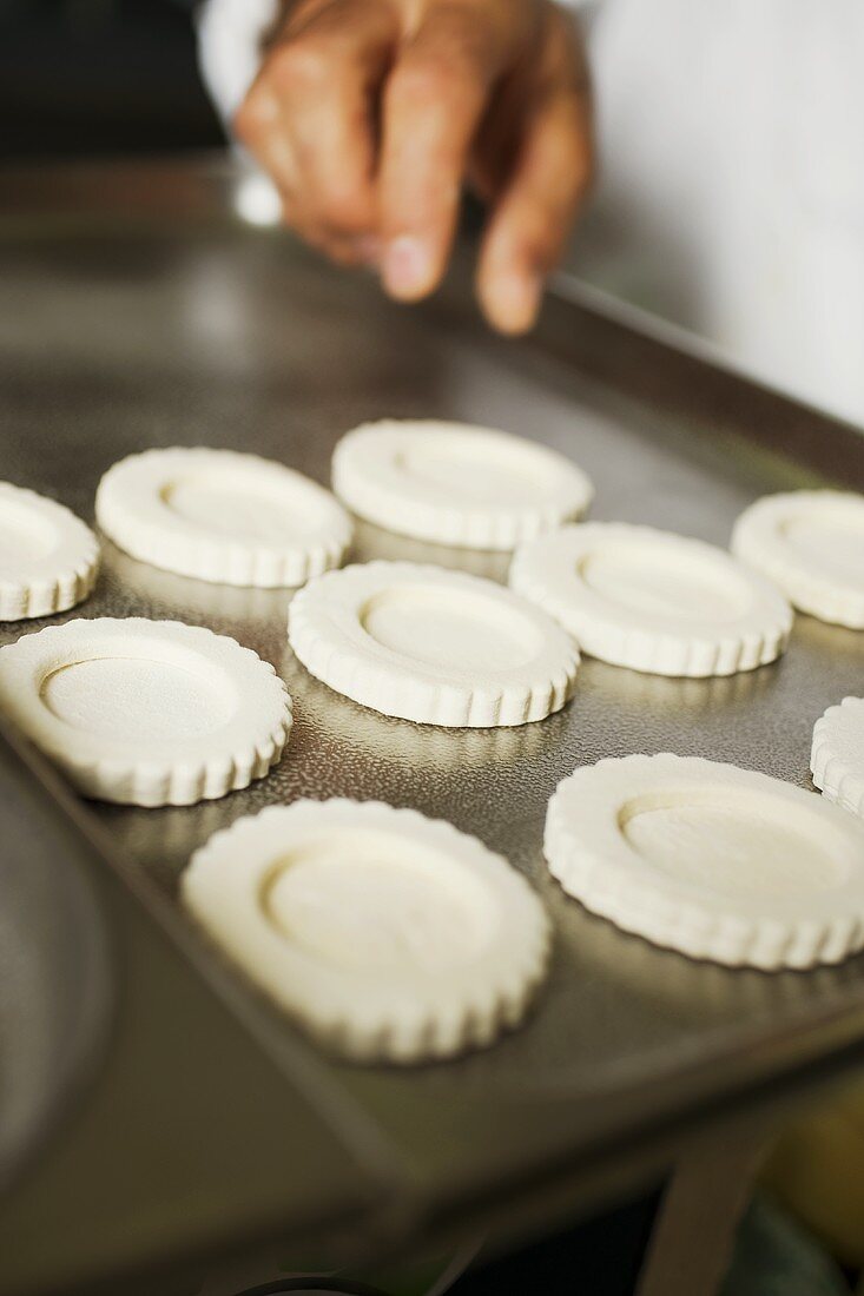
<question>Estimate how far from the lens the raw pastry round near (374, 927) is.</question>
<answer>I'd estimate 47.6cm.</answer>
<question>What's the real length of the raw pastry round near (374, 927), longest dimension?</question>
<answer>7.8cm.</answer>
